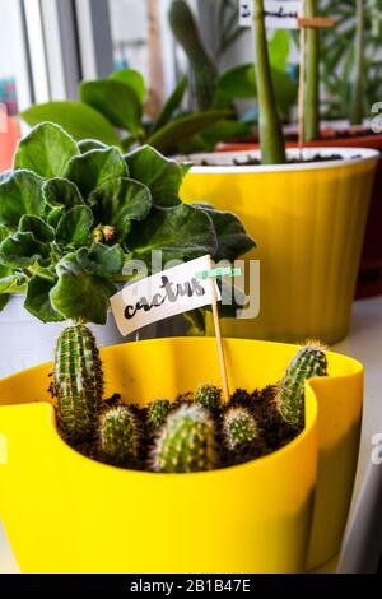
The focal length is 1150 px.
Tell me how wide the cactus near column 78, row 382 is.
Approximately 2.1 centimeters.
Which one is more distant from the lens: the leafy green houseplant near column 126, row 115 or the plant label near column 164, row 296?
My answer is the leafy green houseplant.
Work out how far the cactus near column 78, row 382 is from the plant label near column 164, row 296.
Roughly 6.2 centimeters.
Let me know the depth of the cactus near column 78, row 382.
49.8 centimeters.
